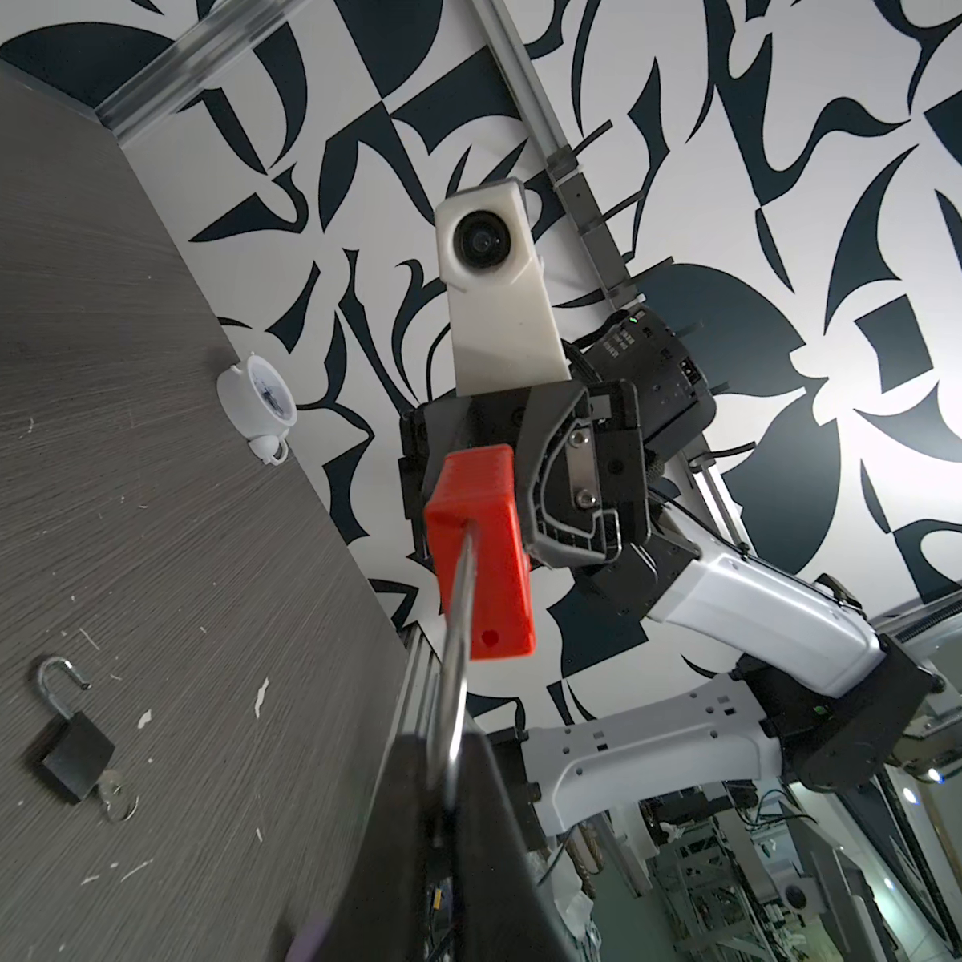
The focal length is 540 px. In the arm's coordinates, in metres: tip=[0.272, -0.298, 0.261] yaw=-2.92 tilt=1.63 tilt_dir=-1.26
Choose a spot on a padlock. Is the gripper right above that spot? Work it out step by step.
Padlock: at (481, 566)
Going straight down, the gripper lands: left of the picture
Error right in the picture: about -0.009 m (measured in the arm's xy plane; from this camera angle, the point appears right of the landing spot)
Error up in the picture: about 0.034 m
Picture right, in the arm's axes = (cos(yaw), sin(yaw)) = (cos(-2.92), sin(-2.92)) = (-0.976, -0.220)
Picture up, in the arm's axes = (-sin(yaw), cos(yaw)) = (0.220, -0.976)
Move = error right * picture right + error up * picture up = -0.009 * (-0.976, -0.220) + 0.034 * (0.220, -0.976) = (0.016, -0.031) m
Goal = tip + move = (0.272, -0.298) + (0.016, -0.031) = (0.288, -0.329) m
Length of the move = sqrt(0.016^2 + (-0.031)^2) = 0.035 m
Lined up (within 0.02 m)? 0.035 >= 0.02, so no
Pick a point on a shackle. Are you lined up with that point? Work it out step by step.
Shackle: at (457, 650)
Going straight down, the gripper lands: left of the picture
Error right in the picture: about -0.011 m (measured in the arm's xy plane; from this camera angle, the point appears right of the landing spot)
Error up in the picture: about 0.011 m
Picture right, in the arm's axes = (cos(yaw), sin(yaw)) = (cos(-2.92), sin(-2.92)) = (-0.976, -0.220)
Picture up, in the arm's axes = (-sin(yaw), cos(yaw)) = (0.220, -0.976)
Move = error right * picture right + error up * picture up = -0.011 * (-0.976, -0.220) + 0.011 * (0.220, -0.976) = (0.013, -0.008) m
Goal = tip + move = (0.272, -0.298) + (0.013, -0.008) = (0.285, -0.306) m
Length of the move = sqrt(0.013^2 + (-0.008)^2) = 0.015 m
Lined up (within 0.02 m)? 0.015 < 0.02, so yes
